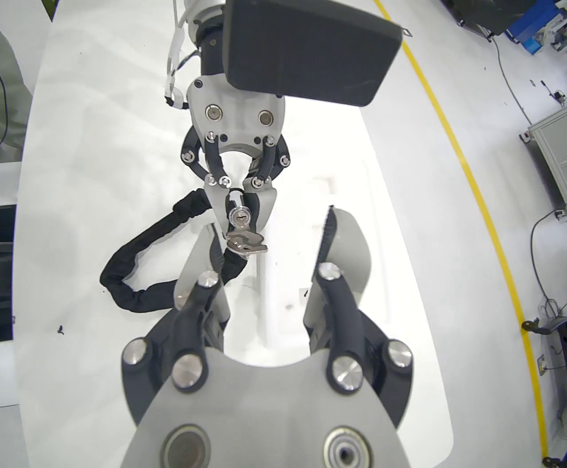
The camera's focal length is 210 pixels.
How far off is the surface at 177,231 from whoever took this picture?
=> Approximately 31.0 centimetres.
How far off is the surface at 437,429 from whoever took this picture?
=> Approximately 31.5 centimetres.
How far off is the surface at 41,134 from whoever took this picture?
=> Approximately 30.1 centimetres.
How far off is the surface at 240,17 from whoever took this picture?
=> Approximately 6.2 centimetres.
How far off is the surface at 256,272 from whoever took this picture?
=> Approximately 31.8 centimetres.
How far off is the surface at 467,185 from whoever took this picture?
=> Approximately 138.5 centimetres.
